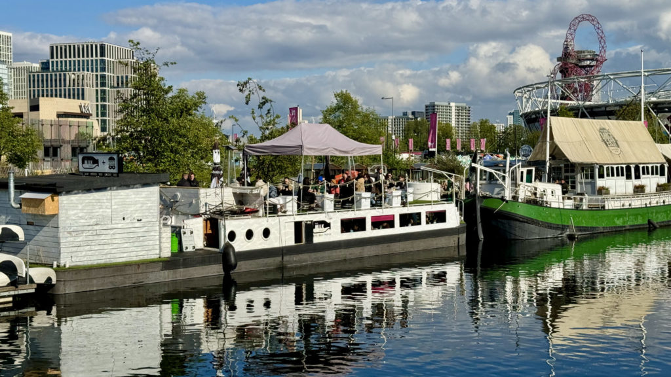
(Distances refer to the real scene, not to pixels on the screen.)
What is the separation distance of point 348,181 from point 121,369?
21.6m

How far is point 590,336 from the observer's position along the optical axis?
2281 cm

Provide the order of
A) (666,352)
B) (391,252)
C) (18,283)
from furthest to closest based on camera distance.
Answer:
(391,252), (18,283), (666,352)

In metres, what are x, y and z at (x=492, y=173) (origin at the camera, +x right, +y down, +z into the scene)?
(10.49, -0.99, 50.16)

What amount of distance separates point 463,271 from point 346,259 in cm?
568

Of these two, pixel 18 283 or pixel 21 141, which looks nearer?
pixel 18 283

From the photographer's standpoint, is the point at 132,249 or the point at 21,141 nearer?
the point at 132,249

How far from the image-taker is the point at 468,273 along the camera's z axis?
3484cm

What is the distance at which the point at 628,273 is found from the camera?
114ft

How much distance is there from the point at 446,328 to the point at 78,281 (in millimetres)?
13514

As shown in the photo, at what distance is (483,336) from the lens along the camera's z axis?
75.2 ft

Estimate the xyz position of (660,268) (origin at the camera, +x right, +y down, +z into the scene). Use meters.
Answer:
(15.73, 3.88, 36.28)

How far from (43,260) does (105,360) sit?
983cm

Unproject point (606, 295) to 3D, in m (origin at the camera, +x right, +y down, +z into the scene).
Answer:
(10.63, 4.20, 29.45)

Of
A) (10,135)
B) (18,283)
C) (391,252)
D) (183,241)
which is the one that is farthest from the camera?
(10,135)

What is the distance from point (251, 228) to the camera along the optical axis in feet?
109

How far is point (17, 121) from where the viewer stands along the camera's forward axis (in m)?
71.4

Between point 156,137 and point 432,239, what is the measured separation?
62.0ft

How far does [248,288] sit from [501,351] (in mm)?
12073

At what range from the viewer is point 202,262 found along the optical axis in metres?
31.1

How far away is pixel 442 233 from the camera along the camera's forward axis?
41625 mm

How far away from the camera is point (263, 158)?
5684 cm

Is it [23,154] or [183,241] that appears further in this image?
[23,154]
